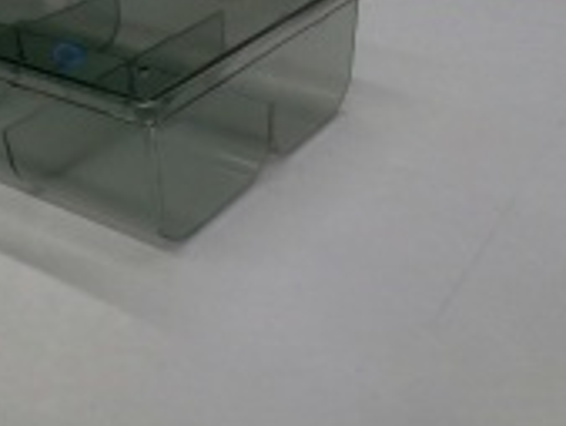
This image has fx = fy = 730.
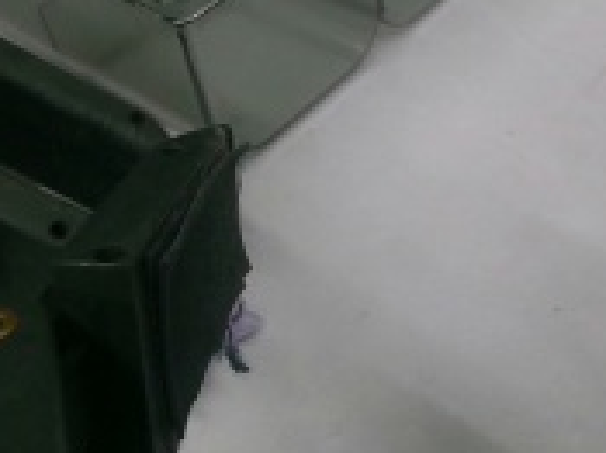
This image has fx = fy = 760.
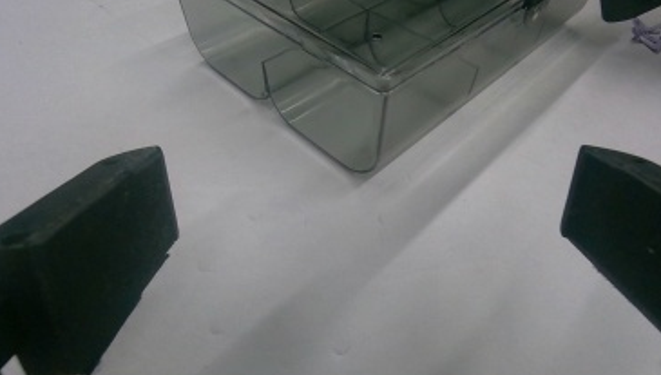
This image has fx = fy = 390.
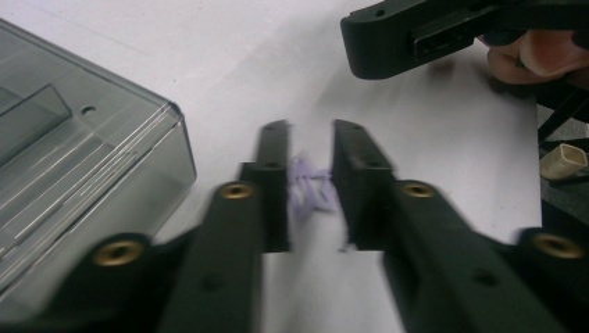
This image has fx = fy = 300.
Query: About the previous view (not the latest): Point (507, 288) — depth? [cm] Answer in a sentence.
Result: The distance between the camera and point (507, 288) comes out to 12.6 centimeters.
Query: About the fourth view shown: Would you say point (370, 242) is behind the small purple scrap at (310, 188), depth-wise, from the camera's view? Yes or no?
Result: No
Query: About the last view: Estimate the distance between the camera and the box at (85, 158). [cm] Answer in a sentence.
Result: The distance from the camera to the box at (85, 158) is 12.5 centimeters.
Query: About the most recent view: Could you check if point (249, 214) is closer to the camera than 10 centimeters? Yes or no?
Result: Yes
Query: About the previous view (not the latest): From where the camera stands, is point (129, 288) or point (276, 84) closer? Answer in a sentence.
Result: In the depth comparison of point (129, 288) and point (276, 84), the closer one is point (129, 288).
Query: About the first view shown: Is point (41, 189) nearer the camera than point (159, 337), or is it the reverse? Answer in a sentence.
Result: Looking at point (41, 189) and point (159, 337), the camera sits closer to point (159, 337).
